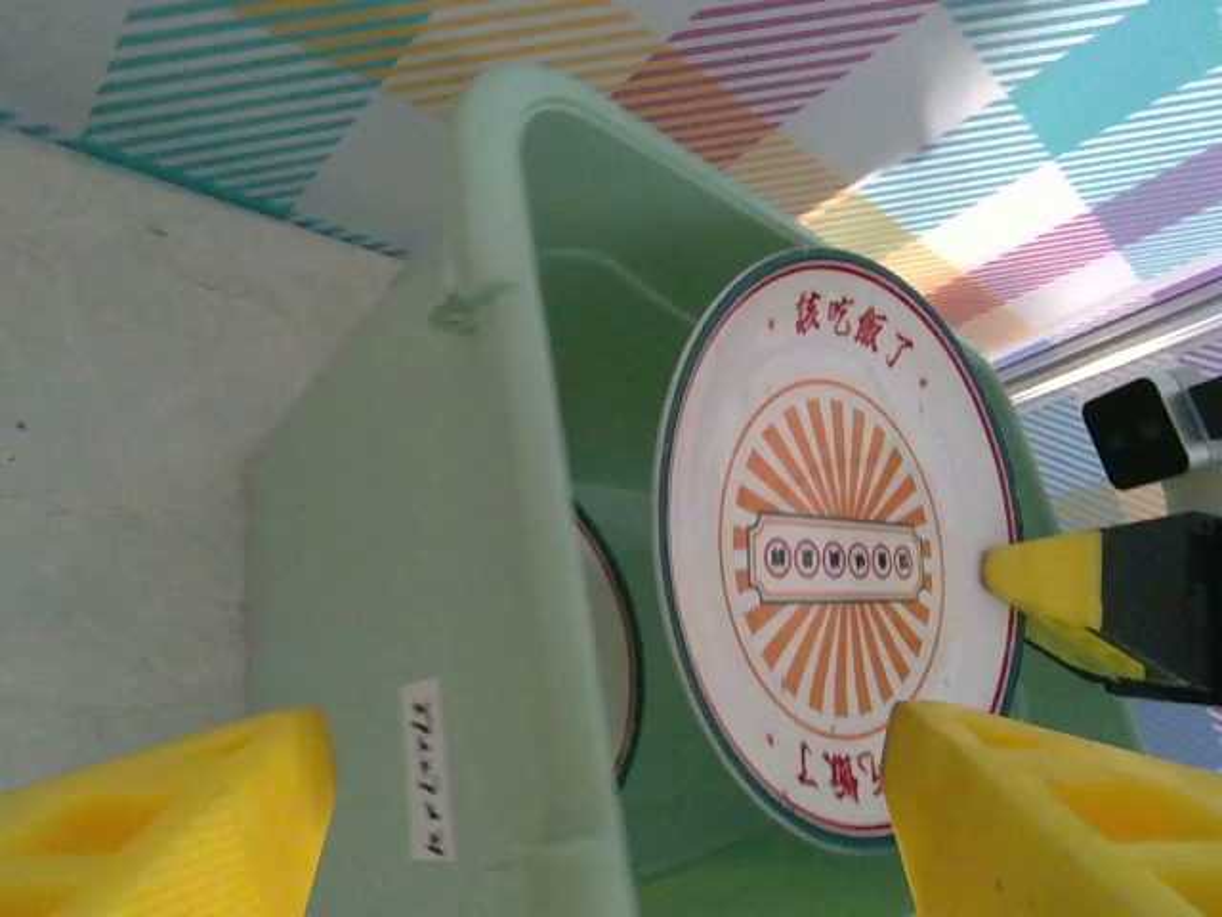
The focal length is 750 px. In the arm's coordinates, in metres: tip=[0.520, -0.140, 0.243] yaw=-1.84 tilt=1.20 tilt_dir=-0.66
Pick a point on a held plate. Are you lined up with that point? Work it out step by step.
Held plate: pixel (841, 554)
Spot straight below the gripper: (103, 868)
Offset right in the image ≈ 0.137 m
Offset up in the image ≈ 0.085 m
Image right, in the arm's axes = (cos(yaw), sin(yaw)) = (cos(-1.84), sin(-1.84)) = (-0.266, -0.964)
Image up, in the arm's axes = (-sin(yaw), cos(yaw)) = (0.964, -0.266)
Move = offset right · image right + offset up · image up = 0.137 · (-0.266, -0.964) + 0.085 · (0.964, -0.266) = (0.045, -0.155) m
Target = tip + move = (0.520, -0.140) + (0.045, -0.155) = (0.565, -0.295) m
Distance to move = √(0.045² + (-0.155)²) = 0.161 m
Lined up (within 0.02 m)? 0.161 ≥ 0.02, so no
